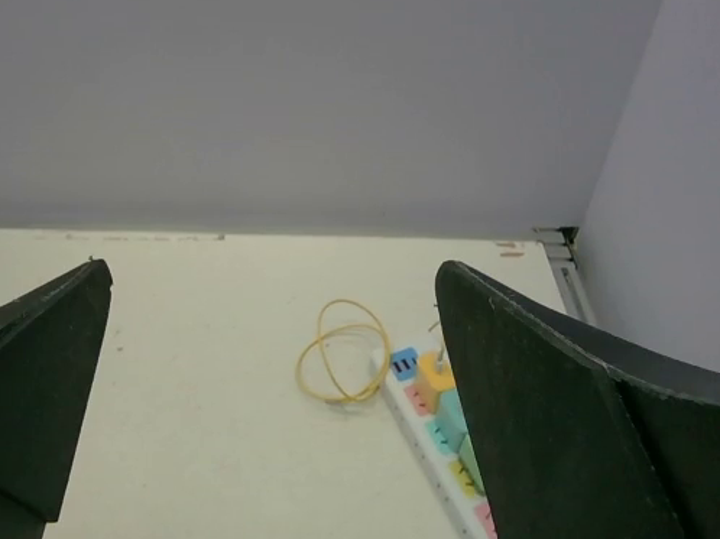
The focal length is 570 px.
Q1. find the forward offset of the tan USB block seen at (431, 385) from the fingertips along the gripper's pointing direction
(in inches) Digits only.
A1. 5

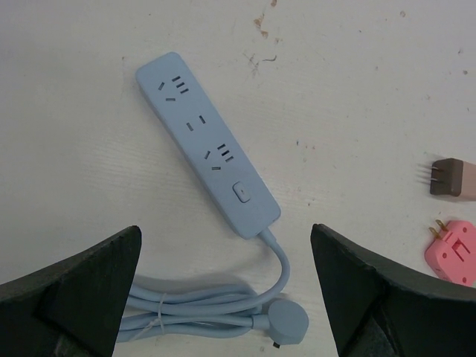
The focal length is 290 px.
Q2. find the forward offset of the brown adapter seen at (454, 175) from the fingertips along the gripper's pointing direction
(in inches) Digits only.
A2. 5

